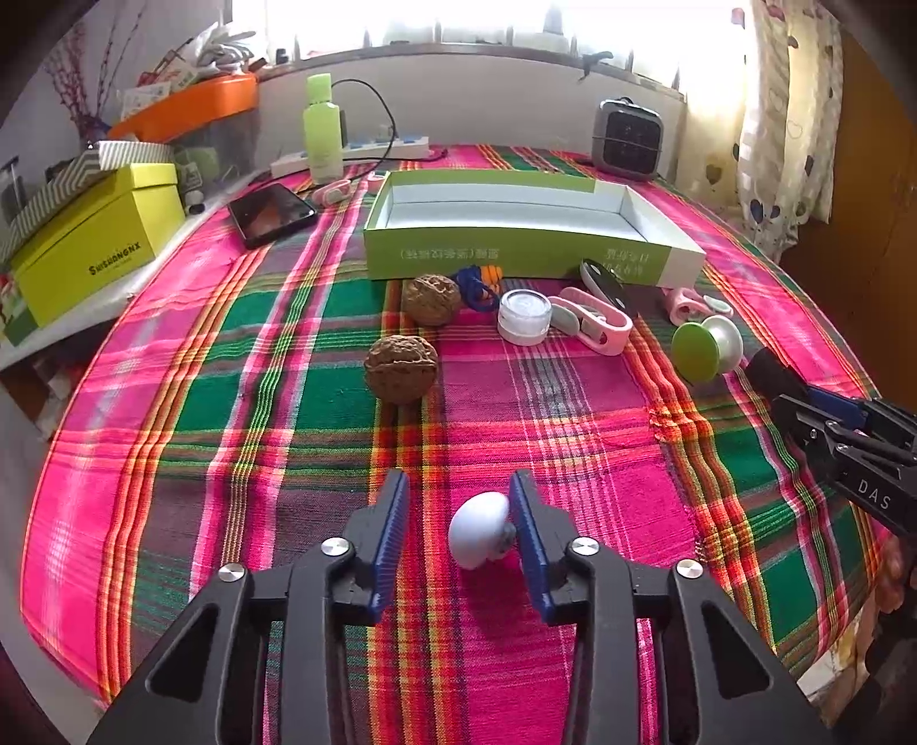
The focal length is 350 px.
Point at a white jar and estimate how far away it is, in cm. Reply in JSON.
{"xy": [523, 316], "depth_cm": 16.8}
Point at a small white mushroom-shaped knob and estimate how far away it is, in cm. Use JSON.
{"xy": [479, 536], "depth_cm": 9.8}
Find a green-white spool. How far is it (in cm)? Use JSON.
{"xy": [705, 350], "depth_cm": 14.9}
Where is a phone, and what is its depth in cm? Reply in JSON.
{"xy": [273, 214], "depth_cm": 28.7}
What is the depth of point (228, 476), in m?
0.125
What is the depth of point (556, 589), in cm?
6.7
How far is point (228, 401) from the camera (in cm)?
15.3
